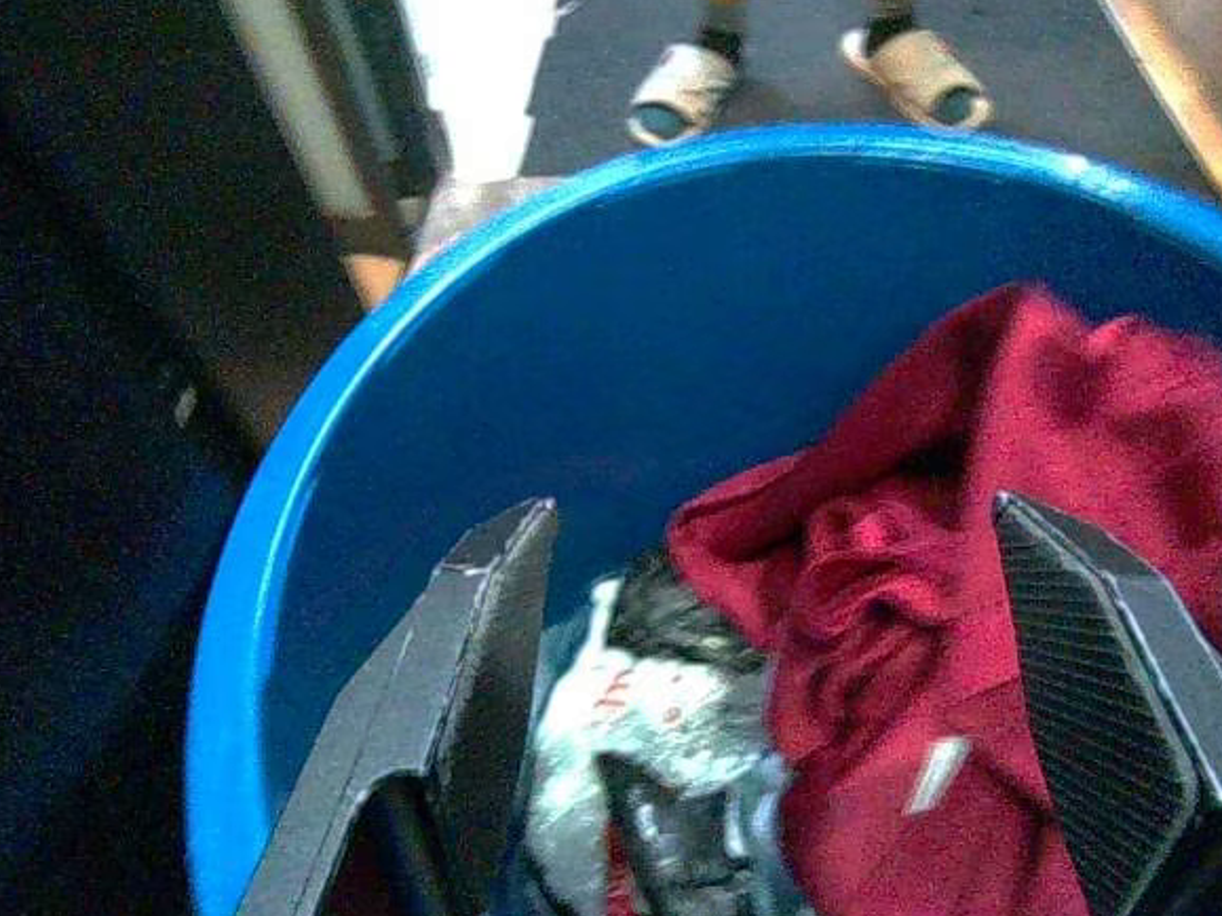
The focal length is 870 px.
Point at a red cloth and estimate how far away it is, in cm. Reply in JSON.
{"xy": [914, 623], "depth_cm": 25.2}
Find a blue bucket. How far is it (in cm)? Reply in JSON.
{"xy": [623, 304], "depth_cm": 30.5}
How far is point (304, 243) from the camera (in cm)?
29.6
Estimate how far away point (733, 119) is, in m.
1.22
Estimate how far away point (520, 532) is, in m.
0.10
